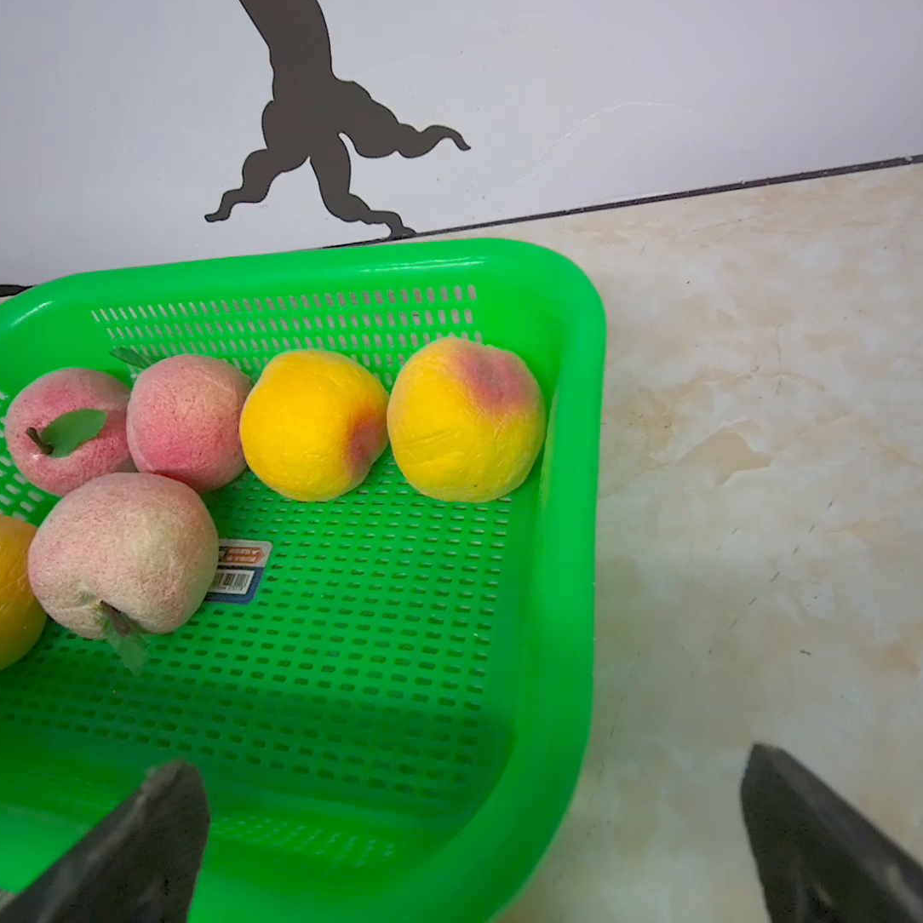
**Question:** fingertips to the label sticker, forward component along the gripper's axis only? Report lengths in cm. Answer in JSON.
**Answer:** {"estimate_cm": 20.0}

